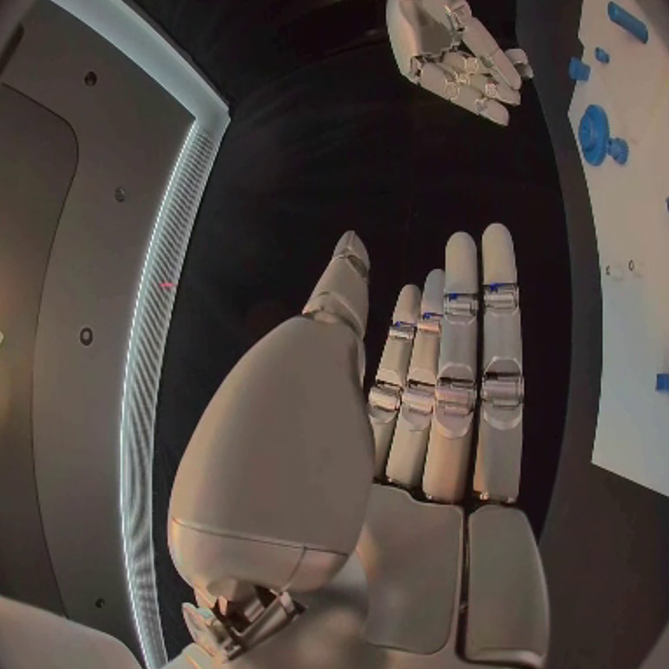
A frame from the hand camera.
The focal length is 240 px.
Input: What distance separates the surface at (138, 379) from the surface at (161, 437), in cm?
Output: around 28.3 cm
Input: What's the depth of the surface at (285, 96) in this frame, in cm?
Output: around 97.9 cm
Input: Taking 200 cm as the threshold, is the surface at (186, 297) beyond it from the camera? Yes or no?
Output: no
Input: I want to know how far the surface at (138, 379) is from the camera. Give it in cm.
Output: around 103.3 cm
